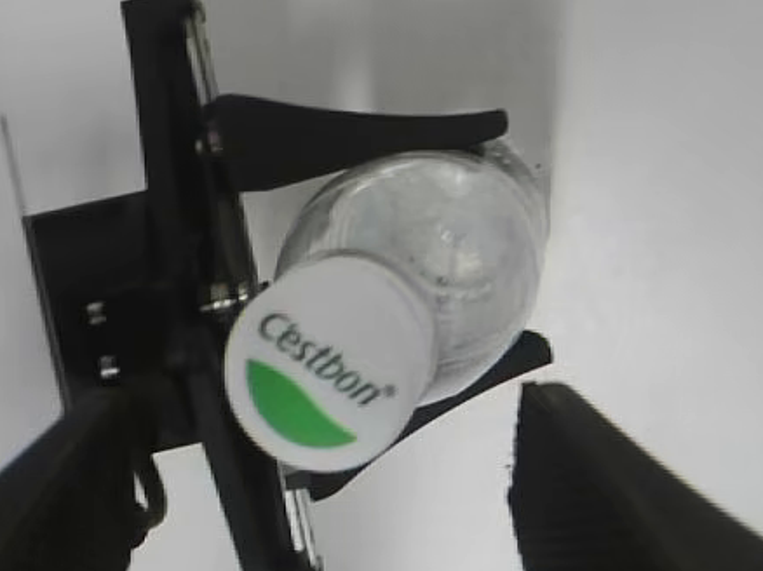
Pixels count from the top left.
**In the gripper's frame of reference, is the cap up or down from the jaws' axis, and how much?**
0.3 cm up

**Estimate how far from the lens the cap is.
1. 13.3 cm
2. 24.2 cm**
1

